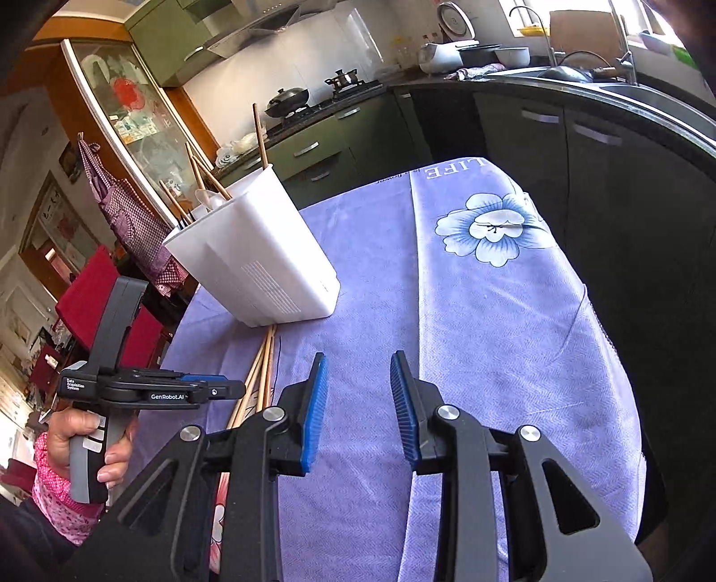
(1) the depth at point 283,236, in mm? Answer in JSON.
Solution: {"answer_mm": 225}
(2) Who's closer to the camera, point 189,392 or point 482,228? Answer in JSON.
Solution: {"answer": "point 189,392"}
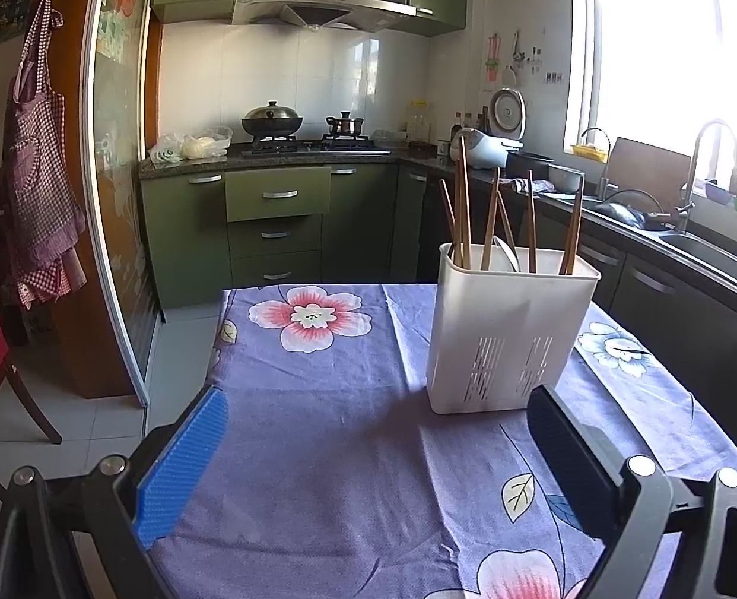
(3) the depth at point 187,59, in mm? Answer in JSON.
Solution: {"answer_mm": 1552}
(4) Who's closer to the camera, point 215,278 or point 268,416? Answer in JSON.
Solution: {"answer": "point 268,416"}
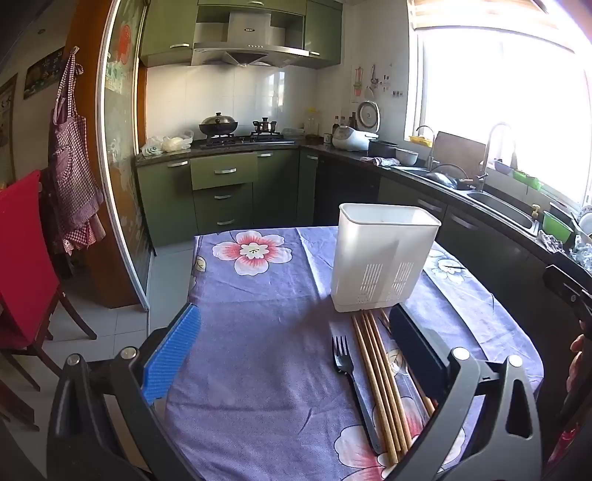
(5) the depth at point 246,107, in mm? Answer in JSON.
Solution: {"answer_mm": 1865}
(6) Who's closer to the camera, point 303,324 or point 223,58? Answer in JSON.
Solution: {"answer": "point 303,324"}
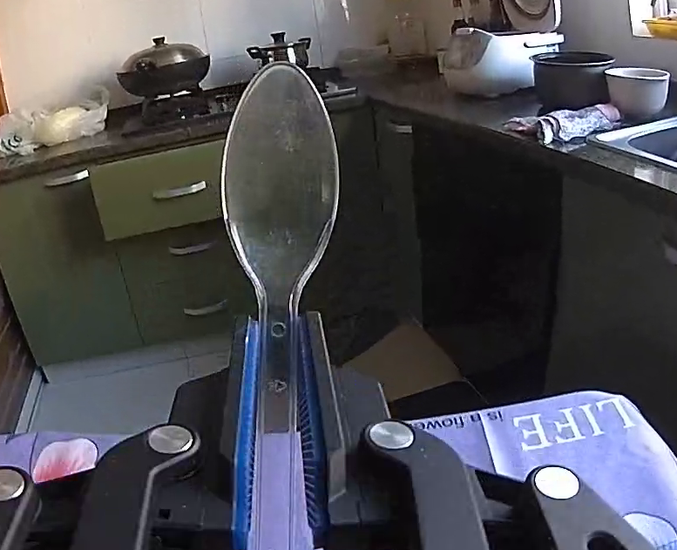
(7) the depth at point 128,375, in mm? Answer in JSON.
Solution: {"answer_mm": 1744}
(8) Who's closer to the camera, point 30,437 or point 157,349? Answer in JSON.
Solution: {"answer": "point 30,437"}
